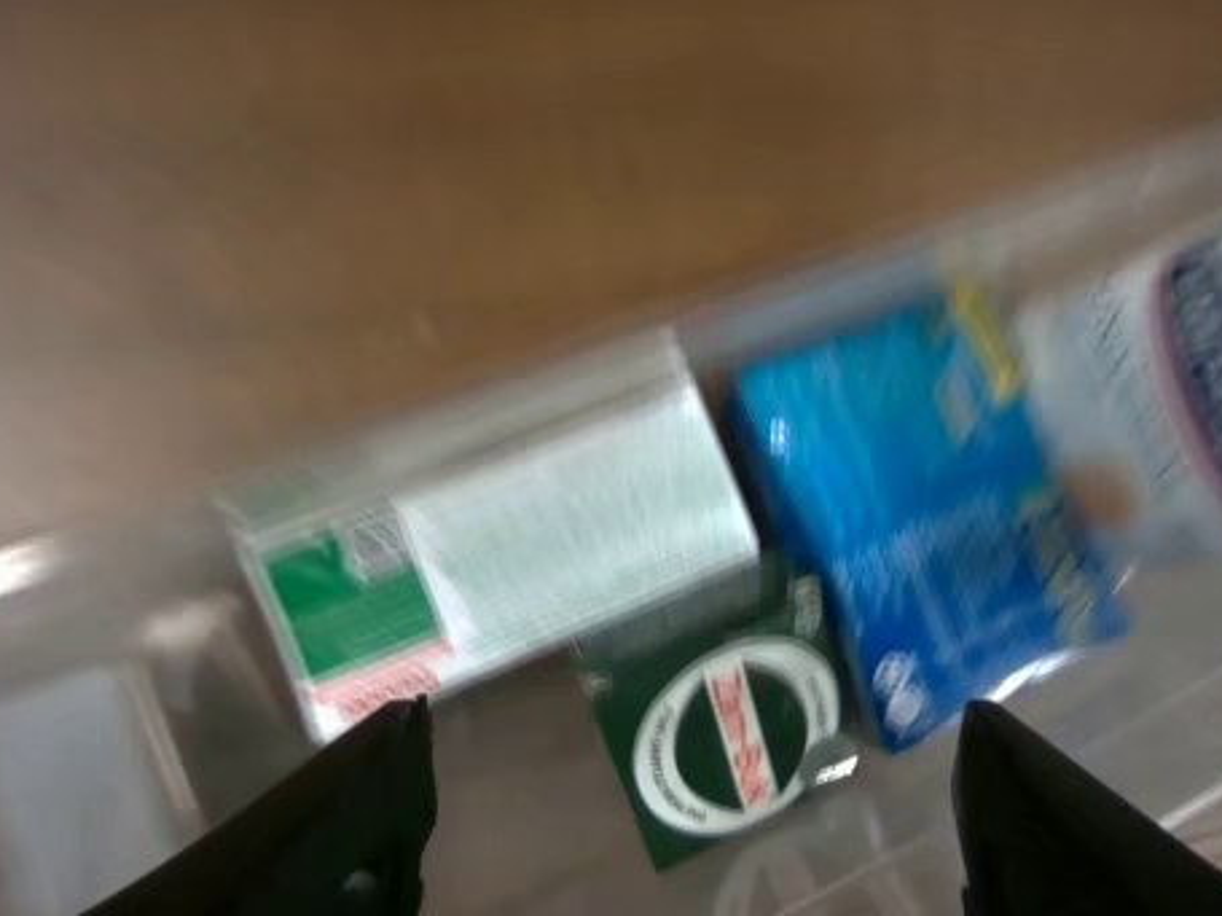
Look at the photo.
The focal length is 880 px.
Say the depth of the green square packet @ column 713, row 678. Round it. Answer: 20 centimeters.
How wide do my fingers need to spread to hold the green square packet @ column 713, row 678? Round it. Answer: 6 centimeters.
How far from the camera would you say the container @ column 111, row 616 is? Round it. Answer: 22 centimeters.
